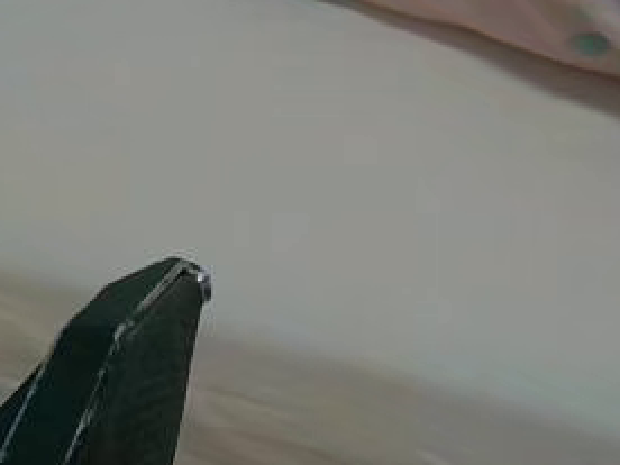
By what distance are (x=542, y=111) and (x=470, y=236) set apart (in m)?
0.060

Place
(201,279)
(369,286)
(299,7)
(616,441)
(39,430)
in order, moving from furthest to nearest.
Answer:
1. (299,7)
2. (369,286)
3. (616,441)
4. (201,279)
5. (39,430)

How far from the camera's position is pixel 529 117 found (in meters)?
0.347

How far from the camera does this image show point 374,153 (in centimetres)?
35.8

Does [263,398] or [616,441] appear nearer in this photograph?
[616,441]

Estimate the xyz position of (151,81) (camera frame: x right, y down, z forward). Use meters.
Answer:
(-0.068, -0.065, 0.405)

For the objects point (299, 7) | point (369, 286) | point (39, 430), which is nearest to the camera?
point (39, 430)

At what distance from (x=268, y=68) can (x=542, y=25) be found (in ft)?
0.402

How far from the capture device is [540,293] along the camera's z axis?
12.39 inches

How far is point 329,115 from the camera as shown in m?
0.372

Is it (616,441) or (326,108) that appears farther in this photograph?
(326,108)

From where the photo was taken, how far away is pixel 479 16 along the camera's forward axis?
345 mm

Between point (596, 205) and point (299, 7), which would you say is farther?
point (299, 7)

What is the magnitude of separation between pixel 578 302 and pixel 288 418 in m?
0.117

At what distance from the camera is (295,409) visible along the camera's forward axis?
34.8 centimetres

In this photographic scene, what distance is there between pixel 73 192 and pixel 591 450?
226 millimetres

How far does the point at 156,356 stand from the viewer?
98mm

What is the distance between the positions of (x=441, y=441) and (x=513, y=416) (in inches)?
1.14

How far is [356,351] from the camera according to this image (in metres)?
0.329

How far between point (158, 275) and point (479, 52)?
11.24 inches

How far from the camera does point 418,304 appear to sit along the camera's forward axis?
1.073ft

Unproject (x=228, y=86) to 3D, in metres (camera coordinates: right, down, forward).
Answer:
(-0.034, -0.062, 0.393)

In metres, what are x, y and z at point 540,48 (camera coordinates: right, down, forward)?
(0.086, -0.069, 0.334)
